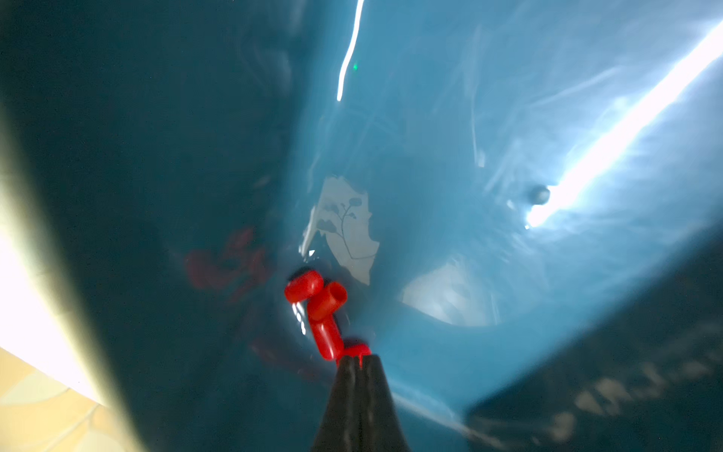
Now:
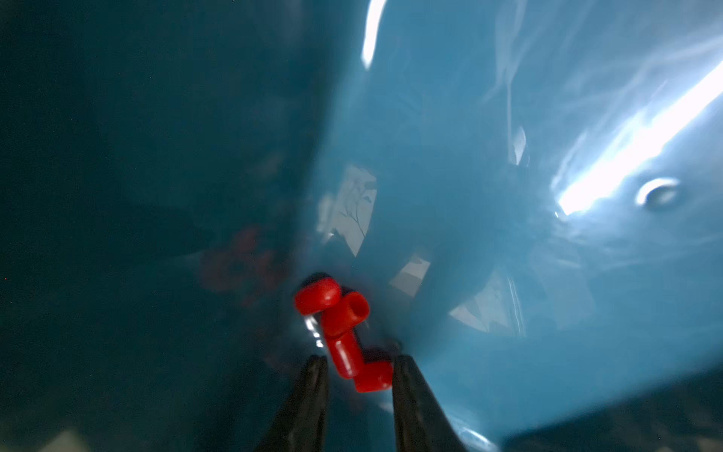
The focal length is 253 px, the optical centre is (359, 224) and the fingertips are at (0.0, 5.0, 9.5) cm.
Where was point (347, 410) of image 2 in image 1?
[321, 385]
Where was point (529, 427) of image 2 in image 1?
[484, 395]
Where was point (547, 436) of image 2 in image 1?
[500, 401]
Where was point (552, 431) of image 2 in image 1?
[503, 396]
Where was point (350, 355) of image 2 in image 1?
[331, 338]
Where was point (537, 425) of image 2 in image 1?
[489, 393]
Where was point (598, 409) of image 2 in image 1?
[534, 370]
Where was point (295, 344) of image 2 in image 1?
[284, 329]
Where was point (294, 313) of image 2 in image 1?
[283, 301]
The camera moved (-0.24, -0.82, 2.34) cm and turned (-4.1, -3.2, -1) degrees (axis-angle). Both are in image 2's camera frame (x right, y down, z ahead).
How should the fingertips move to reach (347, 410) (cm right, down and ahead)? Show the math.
Match in image 1: (321, 385)
Lens distortion: small
Corrected for the turn = (321, 385) rotated by (4.1, 3.2, 1) degrees = (334, 359)
Disparity in y = 359 - 410 = -51 px
Pixels from centre = 359 - 224 = 135 px
Depth = (focal length × move down - pixels from centre × move ahead) / disparity = (253 × (-0.82) - 135 × 2.34) / (-51) = (-207.46 - 315.9) / (-51) = -523.36 / (-51) = 10.3 cm
Right of the camera ≈ -0.5 cm
Down from the camera ≈ 7.1 cm
Offset = (right, down, depth) - fingertips = (-0.5, 7.1, 10.3) - (0.0, 5.0, 9.5) = (-0.5, 2.1, 0.8) cm
Is that point where the fingertips would close? no
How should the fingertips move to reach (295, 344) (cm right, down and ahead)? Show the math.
Match in image 1: (284, 329)
Lens distortion: small
Corrected for the turn = (284, 329) rotated by (4.1, 3.2, 1) degrees = (299, 306)
Disparity in y = 306 - 344 = -38 px
Pixels from centre = 306 - 224 = 82 px
Depth = (focal length × move down - pixels from centre × move ahead) / disparity = (253 × (-0.82) - 82 × 2.34) / (-38) = (-207.46 - 191.88) / (-38) = -399.34 / (-38) = 10.5 cm
Right of the camera ≈ -2.7 cm
Down from the camera ≈ 4.6 cm
Offset = (right, down, depth) - fingertips = (-2.7, 4.6, 10.5) - (0.0, 5.0, 9.5) = (-2.7, -0.4, 1.0) cm
Is that point where the fingertips would close? maybe
